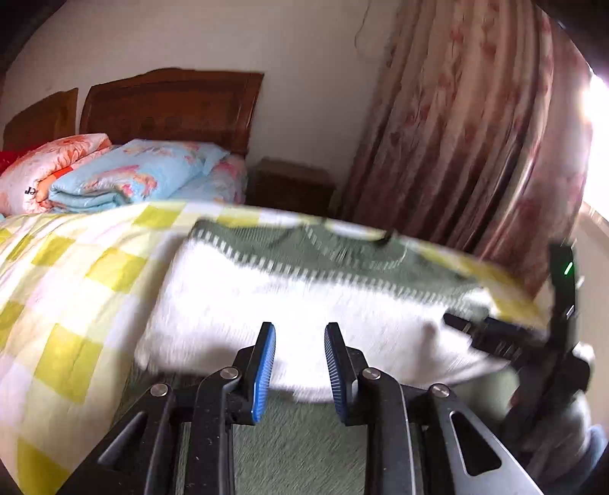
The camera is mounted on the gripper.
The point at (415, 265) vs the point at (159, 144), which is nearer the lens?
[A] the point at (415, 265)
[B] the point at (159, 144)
[A] the point at (415, 265)
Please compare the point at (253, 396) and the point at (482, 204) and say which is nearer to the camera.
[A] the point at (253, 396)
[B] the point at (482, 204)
[A] the point at (253, 396)
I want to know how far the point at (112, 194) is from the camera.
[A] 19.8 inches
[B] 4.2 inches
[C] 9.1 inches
[A] 19.8 inches
